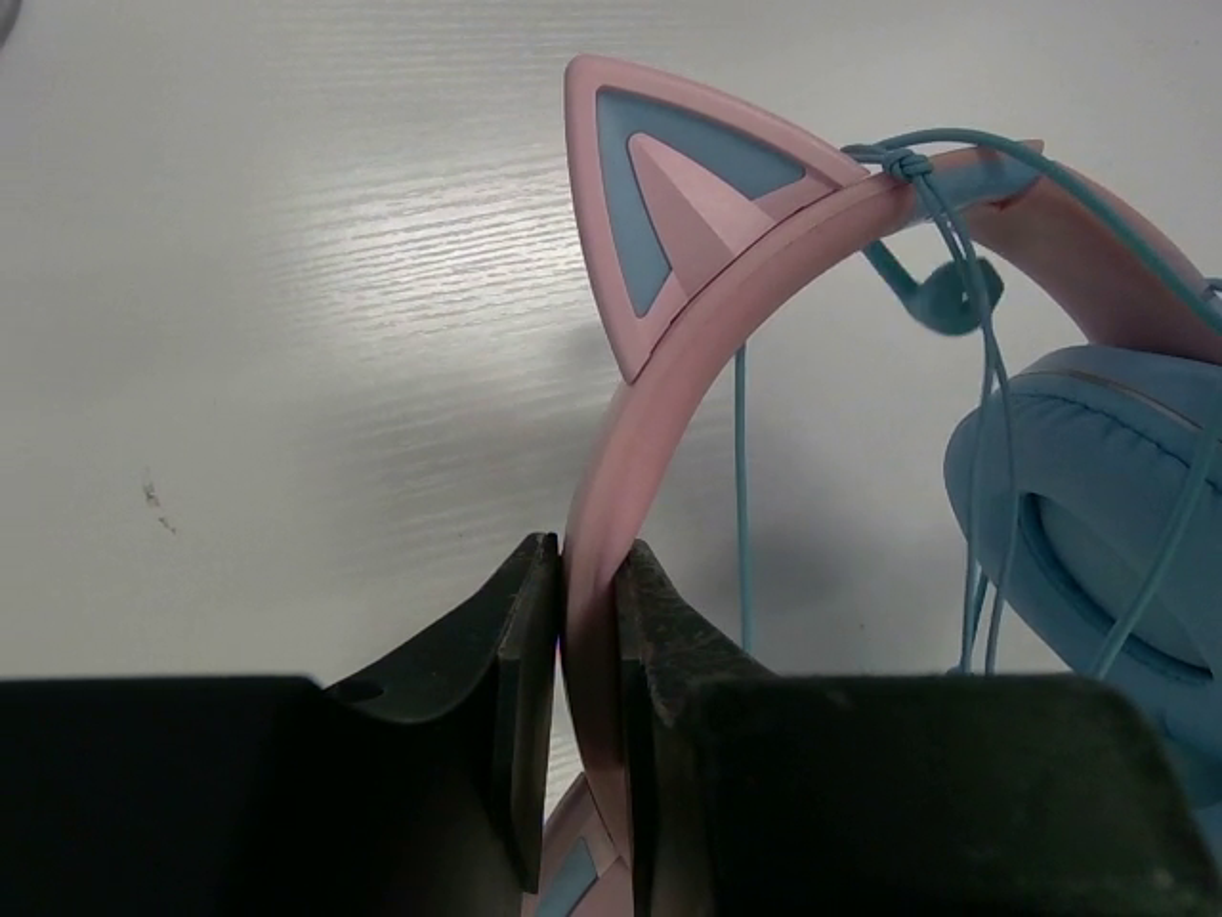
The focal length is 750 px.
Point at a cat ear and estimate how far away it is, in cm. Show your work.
Position in the image: (684, 172)
Edges: (567, 69), (733, 259)
Size in pixels = sqrt((733 - 567)**2 + (259 - 69)**2) = 252 px
True size ~ 4.1 cm
Distance = focal length * true size / size in pixels = 750 * 4.1 / 252 = 12.2 cm
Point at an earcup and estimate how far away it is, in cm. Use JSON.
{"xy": [1110, 419], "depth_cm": 12.8}
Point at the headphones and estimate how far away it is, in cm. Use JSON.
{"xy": [711, 205], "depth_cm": 12.1}
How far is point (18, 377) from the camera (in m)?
0.177
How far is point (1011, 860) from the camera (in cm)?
2.9
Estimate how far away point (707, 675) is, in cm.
8.0
